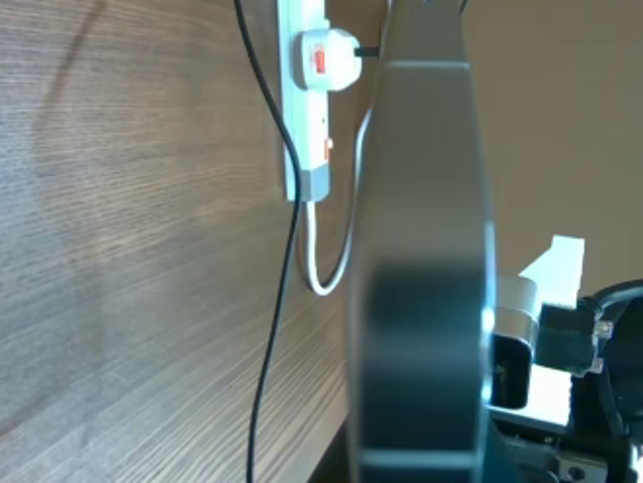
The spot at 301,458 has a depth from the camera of 647 mm.
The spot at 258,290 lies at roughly 532 mm from the camera.
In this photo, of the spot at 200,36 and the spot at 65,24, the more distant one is the spot at 200,36.
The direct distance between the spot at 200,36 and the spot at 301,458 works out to 418 mm.
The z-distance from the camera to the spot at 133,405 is 395 mm.
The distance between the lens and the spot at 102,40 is 344 mm.
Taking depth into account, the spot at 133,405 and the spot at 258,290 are 160 mm apart.
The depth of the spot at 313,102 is 544 mm.
